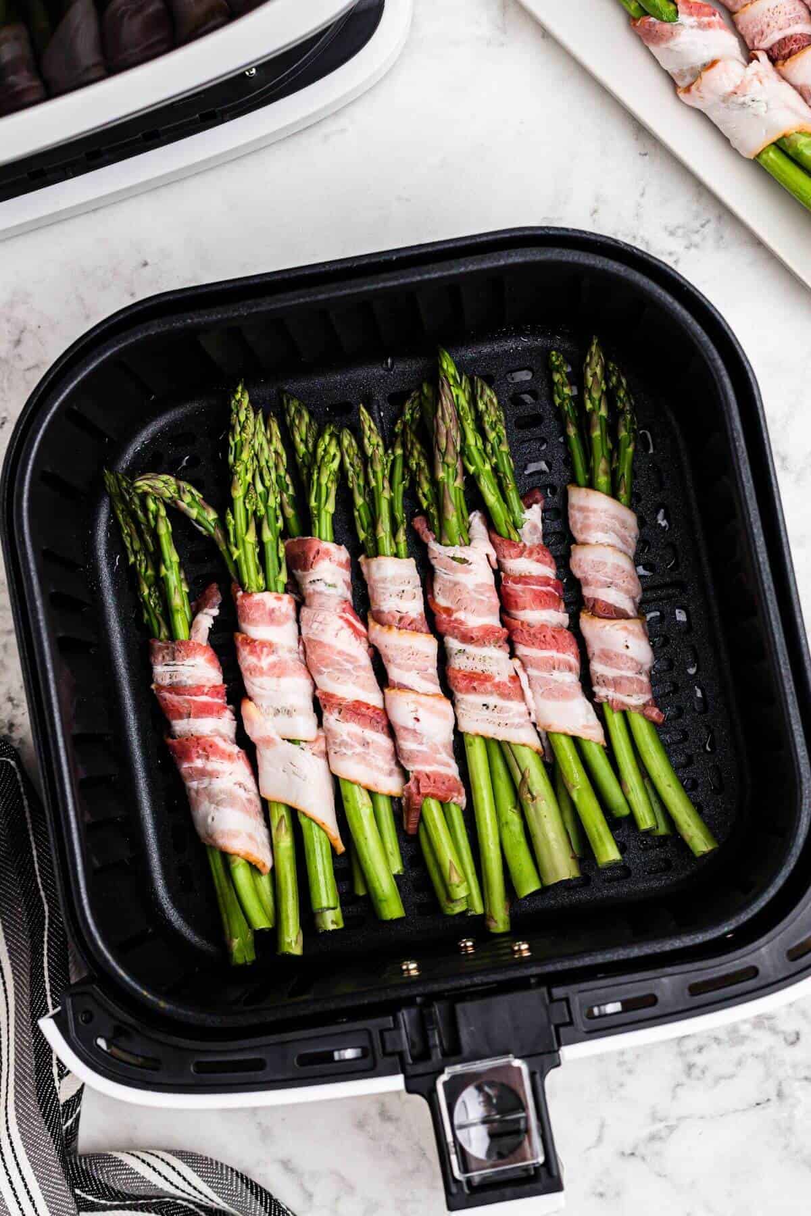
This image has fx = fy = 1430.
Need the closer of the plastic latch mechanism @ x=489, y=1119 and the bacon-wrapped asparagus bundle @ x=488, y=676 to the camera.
The plastic latch mechanism.
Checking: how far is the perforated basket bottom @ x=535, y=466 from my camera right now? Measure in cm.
49.1cm.
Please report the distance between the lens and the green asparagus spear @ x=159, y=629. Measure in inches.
18.9in.
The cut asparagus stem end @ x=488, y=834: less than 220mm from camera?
No.
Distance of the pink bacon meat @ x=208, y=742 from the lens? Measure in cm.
47.4cm.
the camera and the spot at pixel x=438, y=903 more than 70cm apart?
No.
